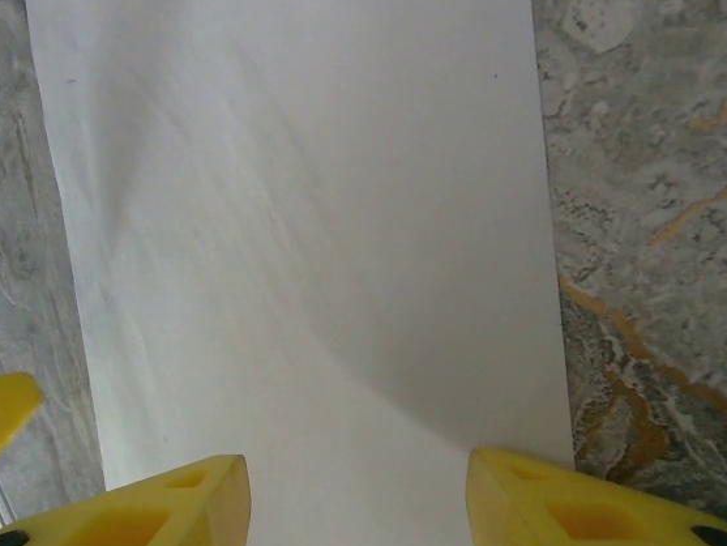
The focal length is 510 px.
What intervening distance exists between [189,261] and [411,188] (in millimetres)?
85

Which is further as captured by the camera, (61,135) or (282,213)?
(61,135)

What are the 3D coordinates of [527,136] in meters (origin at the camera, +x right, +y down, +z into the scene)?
(0.026, -0.022, 0.082)

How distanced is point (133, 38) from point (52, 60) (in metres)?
0.073

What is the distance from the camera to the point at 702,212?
0.068 meters

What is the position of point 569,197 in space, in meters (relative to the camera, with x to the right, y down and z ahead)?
(0.032, -0.012, 0.079)

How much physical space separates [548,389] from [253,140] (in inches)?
3.53

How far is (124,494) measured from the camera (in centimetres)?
7.3

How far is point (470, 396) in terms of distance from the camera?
95mm

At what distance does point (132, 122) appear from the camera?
0.169 m

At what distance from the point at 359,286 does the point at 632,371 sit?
5.4cm

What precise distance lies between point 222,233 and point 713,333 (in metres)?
0.115

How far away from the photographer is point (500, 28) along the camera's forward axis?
0.273 feet

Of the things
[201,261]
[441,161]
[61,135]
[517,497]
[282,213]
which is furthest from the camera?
[61,135]

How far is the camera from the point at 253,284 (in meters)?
0.135

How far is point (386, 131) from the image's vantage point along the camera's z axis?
0.330 ft

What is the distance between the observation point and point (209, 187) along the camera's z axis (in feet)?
0.469

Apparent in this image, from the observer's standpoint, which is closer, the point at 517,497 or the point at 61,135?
the point at 517,497

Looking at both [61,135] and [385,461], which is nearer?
[385,461]

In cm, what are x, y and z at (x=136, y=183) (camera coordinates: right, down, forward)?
(-7.7, -3.0, 17.2)

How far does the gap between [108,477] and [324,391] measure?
0.159 metres

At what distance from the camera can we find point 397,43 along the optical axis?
3.81 inches

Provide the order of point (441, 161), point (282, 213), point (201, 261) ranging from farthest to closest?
point (201, 261)
point (282, 213)
point (441, 161)
